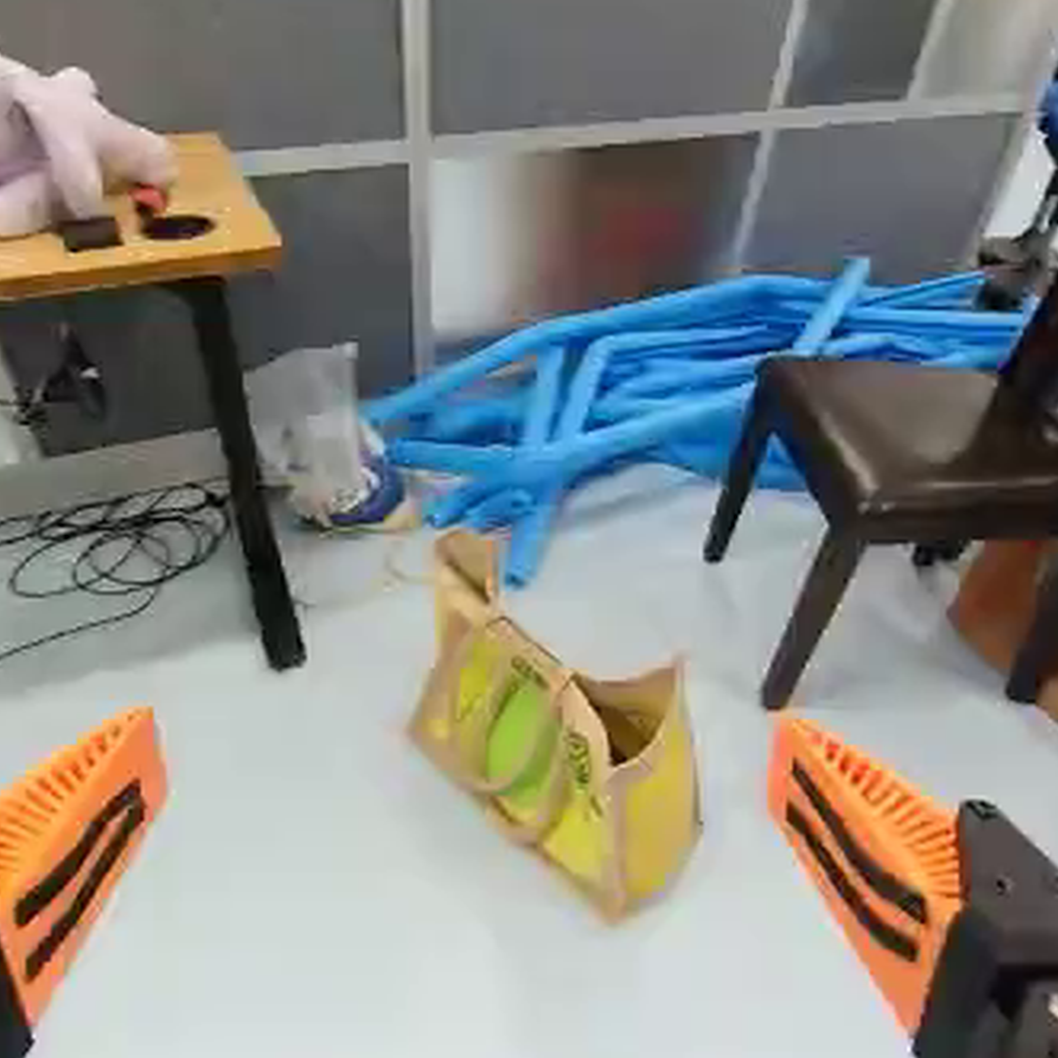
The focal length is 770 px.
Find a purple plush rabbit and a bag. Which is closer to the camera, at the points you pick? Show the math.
Purple plush rabbit: pixel (20, 148), depth ≈ 84.6 cm
Bag: pixel (493, 717), depth ≈ 108.4 cm
Compare the depths: 84.6 < 108.4
Answer: purple plush rabbit
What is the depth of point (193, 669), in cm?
132.3
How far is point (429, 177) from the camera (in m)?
1.484
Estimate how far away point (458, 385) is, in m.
1.734
